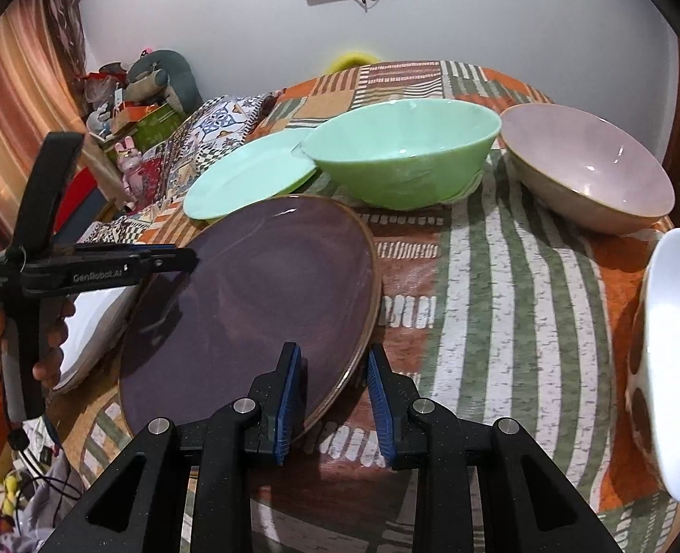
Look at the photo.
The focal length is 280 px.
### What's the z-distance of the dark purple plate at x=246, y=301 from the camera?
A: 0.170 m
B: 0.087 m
A

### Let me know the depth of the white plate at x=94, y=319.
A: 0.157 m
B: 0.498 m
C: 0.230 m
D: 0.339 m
A

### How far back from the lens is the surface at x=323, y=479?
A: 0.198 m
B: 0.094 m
B

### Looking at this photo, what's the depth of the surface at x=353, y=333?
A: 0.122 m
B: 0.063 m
A

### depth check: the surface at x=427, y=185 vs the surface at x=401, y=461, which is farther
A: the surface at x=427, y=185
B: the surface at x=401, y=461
A

